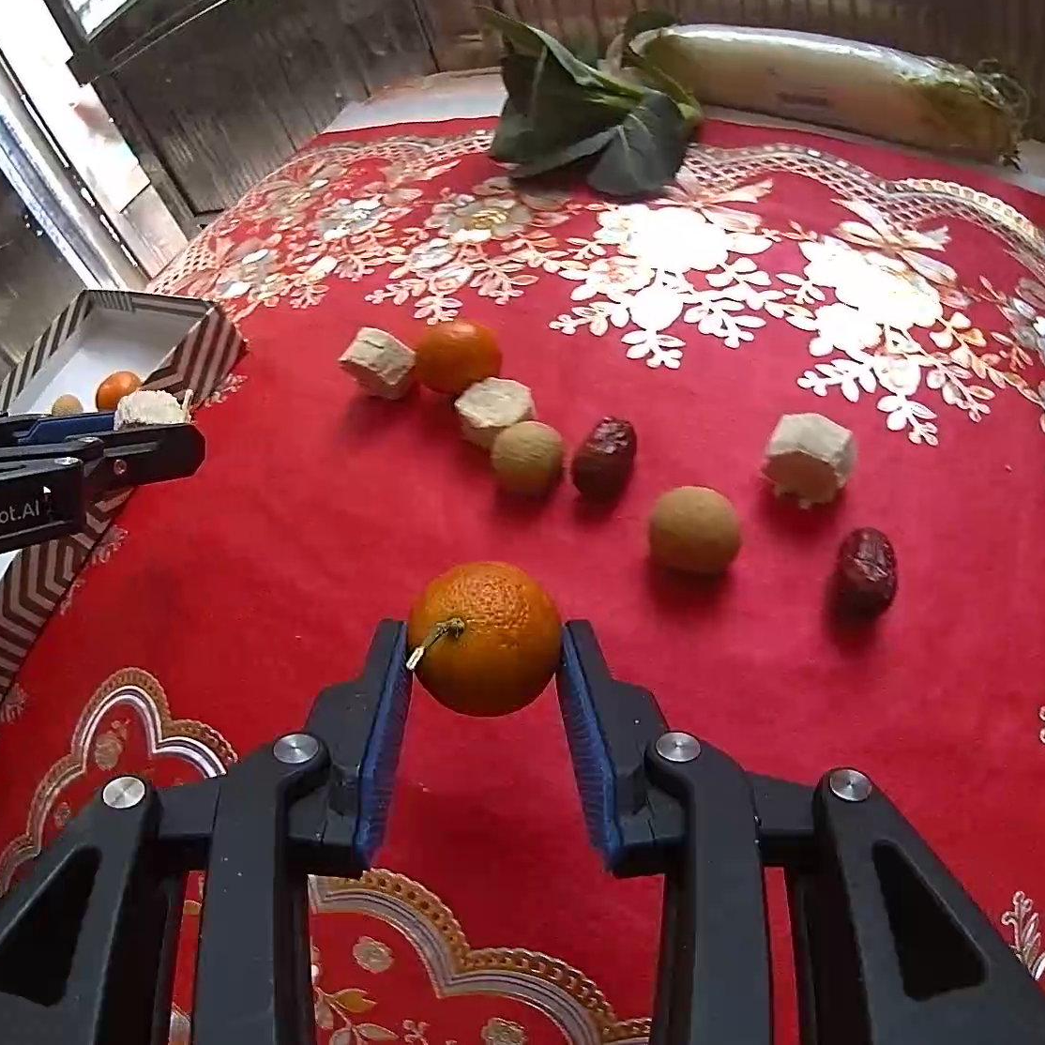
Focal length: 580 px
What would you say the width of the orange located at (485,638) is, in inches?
It measures about 1.2 inches.
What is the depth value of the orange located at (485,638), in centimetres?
Its depth is about 10.6 centimetres.
